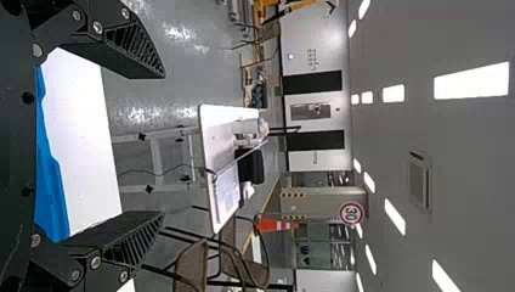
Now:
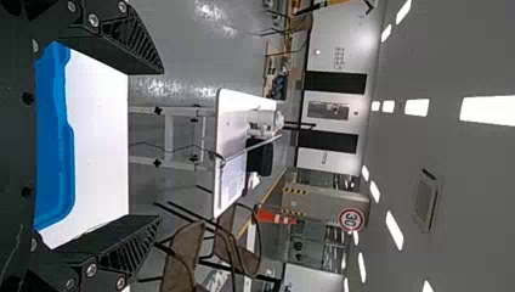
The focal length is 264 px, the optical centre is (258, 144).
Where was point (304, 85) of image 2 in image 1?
[283, 90]
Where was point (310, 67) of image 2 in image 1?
[286, 72]
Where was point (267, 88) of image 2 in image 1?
[247, 98]
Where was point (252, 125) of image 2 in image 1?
[237, 136]
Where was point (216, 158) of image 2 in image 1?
[207, 174]
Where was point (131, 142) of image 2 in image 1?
[120, 172]
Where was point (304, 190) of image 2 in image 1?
[301, 193]
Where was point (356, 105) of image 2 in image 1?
[336, 101]
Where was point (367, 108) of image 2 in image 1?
[347, 103]
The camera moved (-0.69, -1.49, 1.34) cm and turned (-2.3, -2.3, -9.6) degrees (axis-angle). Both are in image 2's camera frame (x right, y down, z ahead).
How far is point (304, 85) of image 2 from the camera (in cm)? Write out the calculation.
In image 1: (283, 90)
Lens distortion: small
Corrected for the turn = (283, 90) rotated by (2.3, 2.3, 9.6) degrees = (304, 85)
Disparity in x = 304 − 304 = 0 px, too small to triangulate
Depth by eye ≈ 853.3 cm
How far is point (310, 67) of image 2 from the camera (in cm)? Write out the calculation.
In image 1: (286, 72)
Lens distortion: small
Corrected for the turn = (286, 72) rotated by (2.3, 2.3, 9.6) degrees = (310, 67)
Disparity in x = 310 − 310 = 0 px, too small to triangulate
Depth by eye ≈ 833.7 cm
